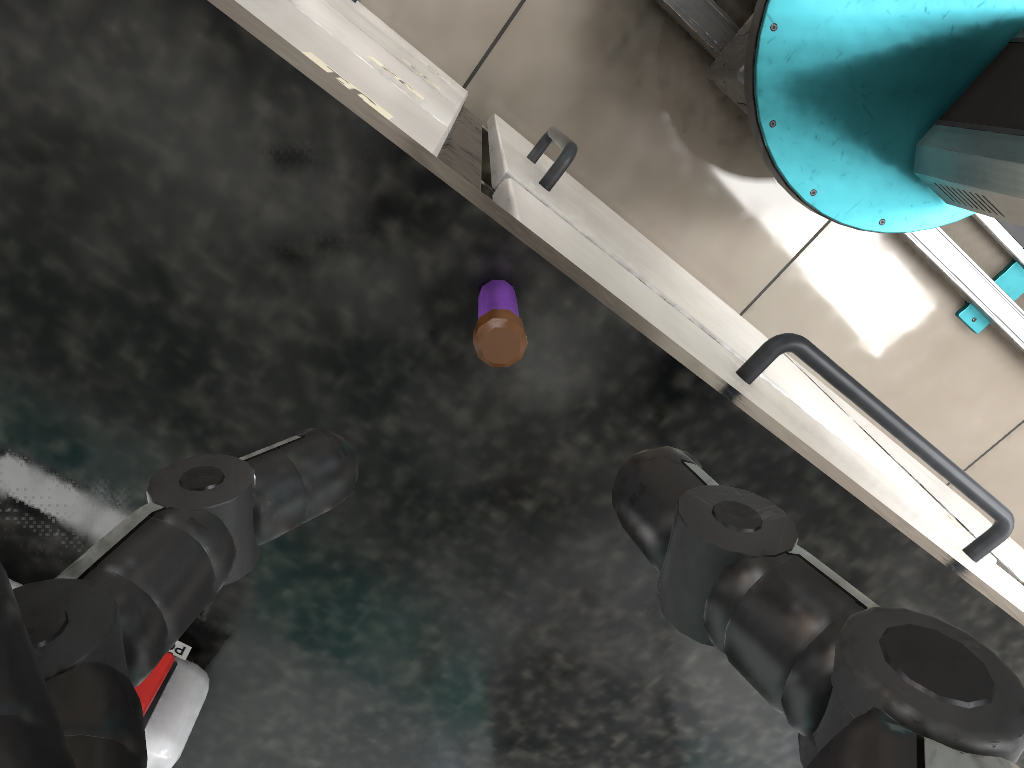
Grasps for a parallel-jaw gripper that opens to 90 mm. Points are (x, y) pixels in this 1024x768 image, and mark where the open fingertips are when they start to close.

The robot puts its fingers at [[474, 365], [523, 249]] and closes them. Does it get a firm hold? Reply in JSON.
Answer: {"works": true}

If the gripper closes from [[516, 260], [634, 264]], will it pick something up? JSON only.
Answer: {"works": false, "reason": "finger_hits_object"}

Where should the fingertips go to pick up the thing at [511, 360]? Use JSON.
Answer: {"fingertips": [[440, 313], [554, 306]]}

